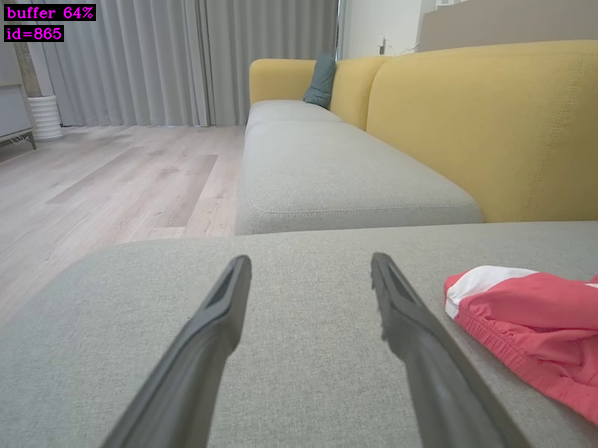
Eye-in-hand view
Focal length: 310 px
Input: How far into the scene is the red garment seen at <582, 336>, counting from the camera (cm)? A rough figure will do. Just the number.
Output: 21
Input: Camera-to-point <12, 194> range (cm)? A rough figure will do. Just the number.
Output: 158
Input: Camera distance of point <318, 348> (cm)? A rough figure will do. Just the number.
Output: 25
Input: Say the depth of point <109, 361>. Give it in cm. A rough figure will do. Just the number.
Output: 25
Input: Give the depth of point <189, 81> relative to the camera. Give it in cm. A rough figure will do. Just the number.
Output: 338
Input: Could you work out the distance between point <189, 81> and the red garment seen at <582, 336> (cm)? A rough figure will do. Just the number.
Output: 383
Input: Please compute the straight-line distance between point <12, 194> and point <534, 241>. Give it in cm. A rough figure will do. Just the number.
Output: 218
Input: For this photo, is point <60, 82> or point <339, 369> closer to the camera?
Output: point <339, 369>
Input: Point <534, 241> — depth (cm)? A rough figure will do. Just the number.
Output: 43
